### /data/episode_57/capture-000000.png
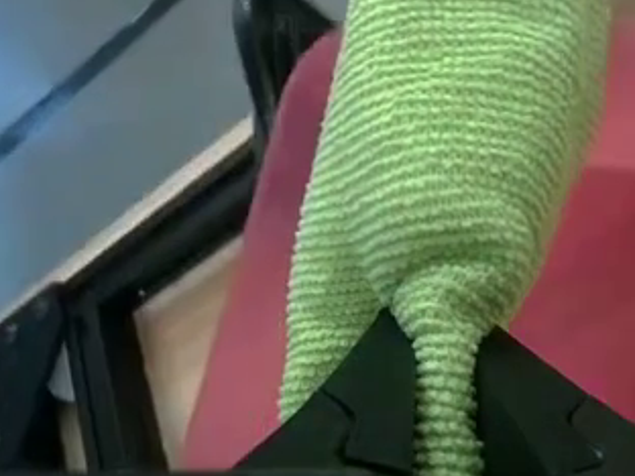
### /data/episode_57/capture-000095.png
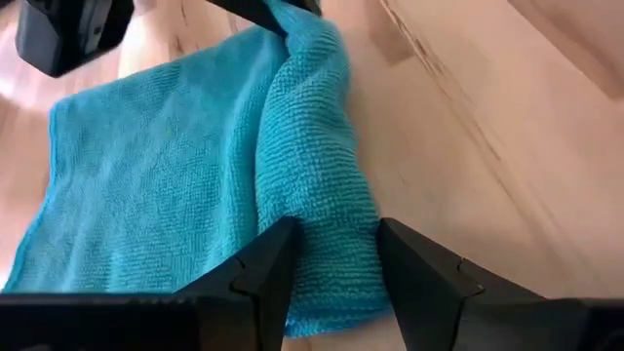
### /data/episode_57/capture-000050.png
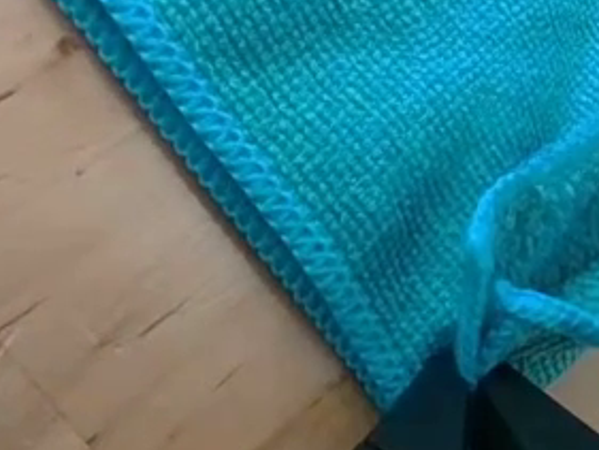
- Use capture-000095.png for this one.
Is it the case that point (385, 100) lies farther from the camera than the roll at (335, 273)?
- yes
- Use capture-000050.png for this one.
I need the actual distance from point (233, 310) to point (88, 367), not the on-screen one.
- 2.0 cm
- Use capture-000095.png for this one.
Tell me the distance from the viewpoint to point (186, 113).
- 17.0 cm
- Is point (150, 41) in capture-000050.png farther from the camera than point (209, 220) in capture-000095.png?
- no
